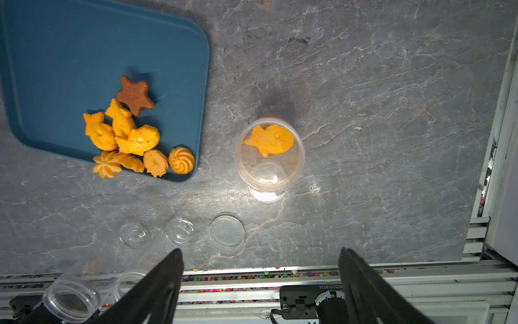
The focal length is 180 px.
[request] After a horizontal flip of this frame, like a selfie preview, where would the brown star appear: right or left? Return JSON.
[reply] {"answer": "right"}
[request] Suppose the left side of the image were blacked out. Would the brown star be hidden? Return JSON.
[reply] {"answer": "yes"}
[request] To move the blue tray at <71, 45> off the picture by the shortest route, should it be slid left or right? Return JSON.
[reply] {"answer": "left"}
